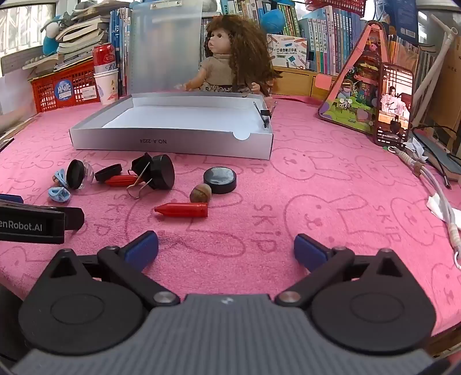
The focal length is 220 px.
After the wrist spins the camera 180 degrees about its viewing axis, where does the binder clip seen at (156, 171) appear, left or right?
right
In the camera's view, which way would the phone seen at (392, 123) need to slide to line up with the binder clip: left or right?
left
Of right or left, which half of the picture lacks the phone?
left
